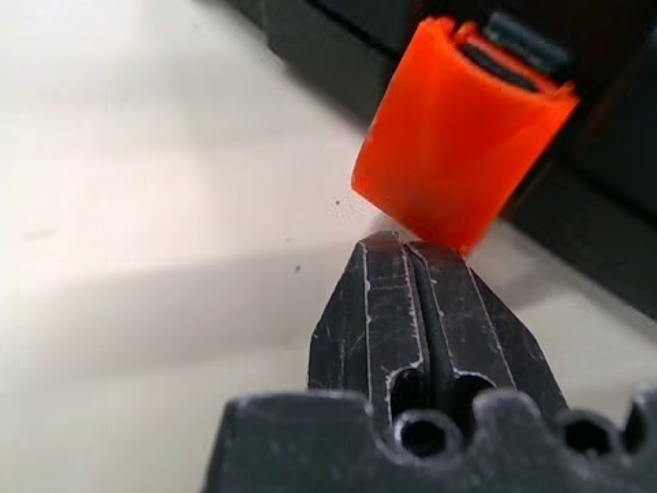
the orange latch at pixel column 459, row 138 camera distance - 82 mm
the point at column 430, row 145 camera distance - 85 mm
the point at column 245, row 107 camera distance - 130 mm
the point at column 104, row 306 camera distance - 104 mm
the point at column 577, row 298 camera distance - 110 mm
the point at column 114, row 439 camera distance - 92 mm
